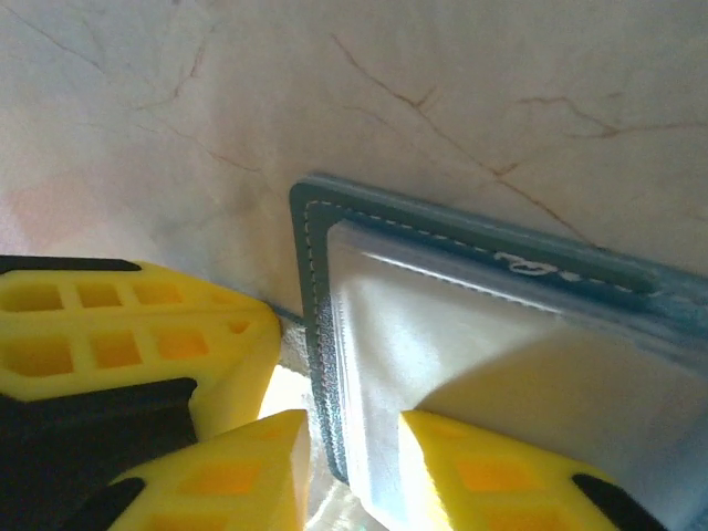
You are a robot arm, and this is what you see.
**Compare the depth of the spot at (245,218) and the pale inner panel located at (498,354); which is closer to the camera?**
the pale inner panel located at (498,354)

**Which one is closer to the lens, the spot at (173,155) or the spot at (17,146), in this image?**
the spot at (173,155)

**The spot at (495,224) and the spot at (144,337): which of them is farther from the lens?**
the spot at (144,337)

**Where along the depth axis is the spot at (300,440), counting from the camera, in centimeters?**
8.0 centimetres

**The spot at (350,451) and the pale inner panel located at (498,354): distance, in centimeters?**
6.4 centimetres

**How far away does the spot at (350,451) sit from the point where this was shot, in centimeters?**
11.5 centimetres

**Estimate the true distance between the spot at (300,440) and the spot at (17,146). (Unit: centimeters)**
16.4 centimetres

**What is the direct line distance between the spot at (495,224) and the spot at (173,155), in centimeters?**
7.8 centimetres

